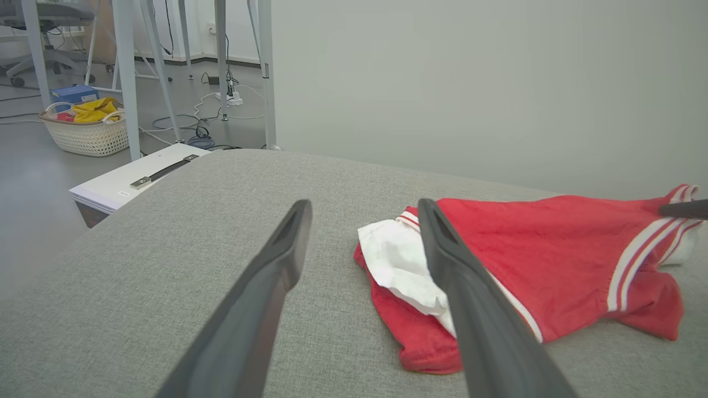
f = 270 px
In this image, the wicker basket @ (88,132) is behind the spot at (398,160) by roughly 288mm.
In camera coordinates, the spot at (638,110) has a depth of 549mm.
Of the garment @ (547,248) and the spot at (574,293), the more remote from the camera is the garment @ (547,248).
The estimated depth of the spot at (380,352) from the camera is 196mm.
